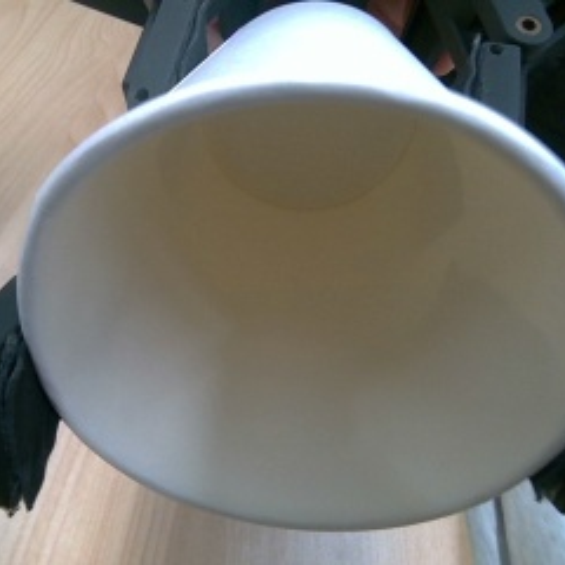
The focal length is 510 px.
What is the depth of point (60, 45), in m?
0.412
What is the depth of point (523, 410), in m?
0.070
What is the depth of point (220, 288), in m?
0.102
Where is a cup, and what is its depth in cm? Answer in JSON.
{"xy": [318, 271], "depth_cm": 10.4}
